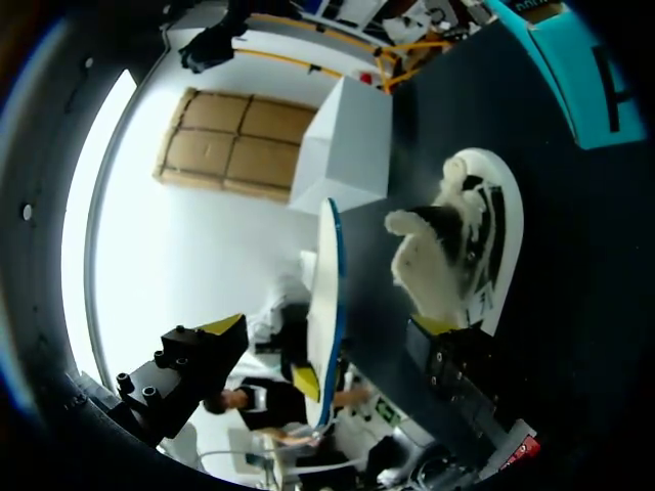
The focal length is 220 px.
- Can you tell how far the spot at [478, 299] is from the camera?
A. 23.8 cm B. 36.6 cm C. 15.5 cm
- C.
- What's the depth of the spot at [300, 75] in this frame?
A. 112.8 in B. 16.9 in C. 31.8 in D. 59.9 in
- D.
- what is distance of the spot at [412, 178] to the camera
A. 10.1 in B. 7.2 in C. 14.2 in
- C.
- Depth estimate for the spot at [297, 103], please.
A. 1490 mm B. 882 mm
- A.
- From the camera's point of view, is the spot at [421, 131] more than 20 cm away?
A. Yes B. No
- A.
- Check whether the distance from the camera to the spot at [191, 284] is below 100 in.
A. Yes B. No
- A.
